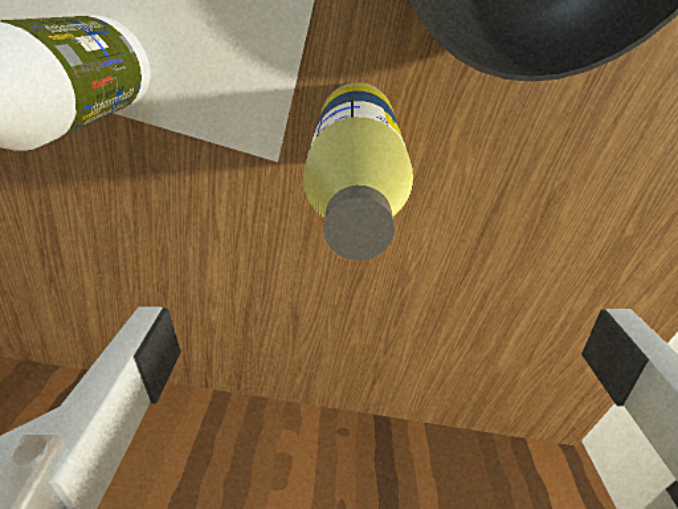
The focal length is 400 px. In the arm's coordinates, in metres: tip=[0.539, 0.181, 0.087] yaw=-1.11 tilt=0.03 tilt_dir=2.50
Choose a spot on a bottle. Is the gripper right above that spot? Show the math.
Bottle: at (358, 166)
Spot straight below the gripper: (371, 209)
Offset right in the picture ≈ -0.005 m
Offset up in the picture ≈ 0.008 m
Picture right, in the arm's axes = (cos(yaw), sin(yaw)) = (cos(-1.11), sin(-1.11)) = (0.445, -0.896)
Picture up, in the arm's axes = (-sin(yaw), cos(yaw)) = (0.896, 0.445)
Move = offset right × picture right + offset up × picture up = -0.005 × (0.445, -0.896) + 0.008 × (0.896, 0.445) = (0.005, 0.008) m
New position = tip + move = (0.539, 0.181) + (0.005, 0.008) = (0.544, 0.189) m
Distance to move = √(0.005² + 0.008²) = 0.009 m
Lined up (within 0.02 m)? 0.009 < 0.02, so yes
